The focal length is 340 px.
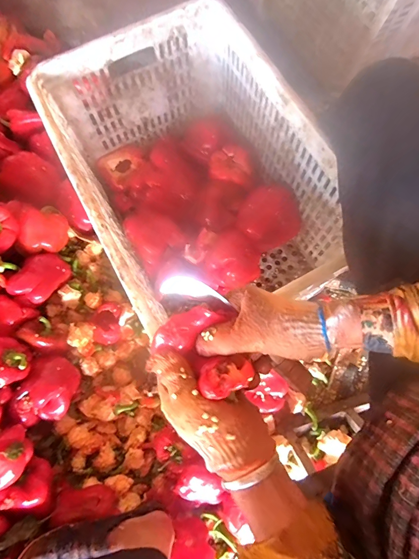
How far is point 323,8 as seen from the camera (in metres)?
0.71

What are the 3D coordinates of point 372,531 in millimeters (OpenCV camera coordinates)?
(133, 206, 279)

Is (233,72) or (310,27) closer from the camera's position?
(233,72)

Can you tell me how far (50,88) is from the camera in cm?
57.0

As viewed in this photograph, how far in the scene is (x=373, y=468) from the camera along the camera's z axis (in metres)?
0.29

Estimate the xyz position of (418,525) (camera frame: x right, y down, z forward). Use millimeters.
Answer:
(157, 185, 257)

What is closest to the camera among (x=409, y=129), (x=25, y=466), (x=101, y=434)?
(x=409, y=129)

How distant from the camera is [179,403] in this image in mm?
301

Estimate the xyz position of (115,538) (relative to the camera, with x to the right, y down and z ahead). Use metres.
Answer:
(-0.140, 0.387, 0.510)

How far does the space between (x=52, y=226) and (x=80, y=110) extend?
0.23 metres

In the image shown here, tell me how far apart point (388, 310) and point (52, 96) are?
625 millimetres

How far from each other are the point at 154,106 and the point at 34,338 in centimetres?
52.7

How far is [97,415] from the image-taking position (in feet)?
2.10

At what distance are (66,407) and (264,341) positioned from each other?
0.46 metres

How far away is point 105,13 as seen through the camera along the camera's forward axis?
2.871ft

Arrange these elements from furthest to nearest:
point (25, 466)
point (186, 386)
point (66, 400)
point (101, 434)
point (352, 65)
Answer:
point (352, 65), point (101, 434), point (66, 400), point (25, 466), point (186, 386)

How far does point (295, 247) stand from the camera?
0.75m

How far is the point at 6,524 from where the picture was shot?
52.0 cm

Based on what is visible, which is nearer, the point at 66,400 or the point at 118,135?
the point at 66,400

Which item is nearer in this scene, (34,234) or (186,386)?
(186,386)

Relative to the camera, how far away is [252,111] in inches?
24.99

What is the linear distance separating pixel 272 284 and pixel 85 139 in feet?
1.63

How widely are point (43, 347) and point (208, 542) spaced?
45.5cm
